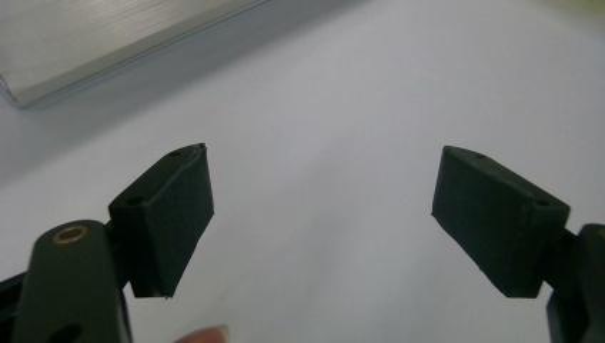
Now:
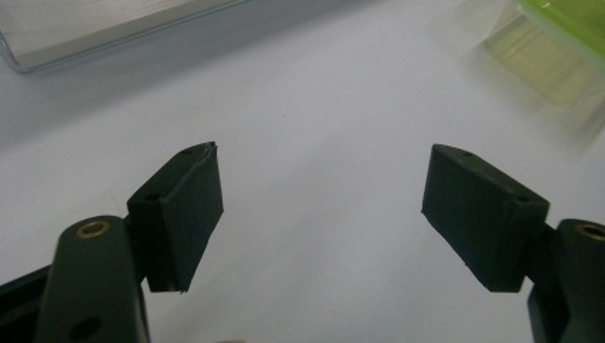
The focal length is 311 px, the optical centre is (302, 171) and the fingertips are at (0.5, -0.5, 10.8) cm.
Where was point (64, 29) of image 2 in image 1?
[57, 62]
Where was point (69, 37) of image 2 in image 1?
[62, 70]
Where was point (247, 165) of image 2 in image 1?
[245, 172]
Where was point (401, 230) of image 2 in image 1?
[413, 233]
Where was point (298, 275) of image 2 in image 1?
[305, 281]
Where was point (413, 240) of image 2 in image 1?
[426, 243]
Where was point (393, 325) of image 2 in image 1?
[407, 329]
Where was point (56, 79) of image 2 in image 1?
[53, 110]
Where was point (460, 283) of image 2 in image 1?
[476, 287]
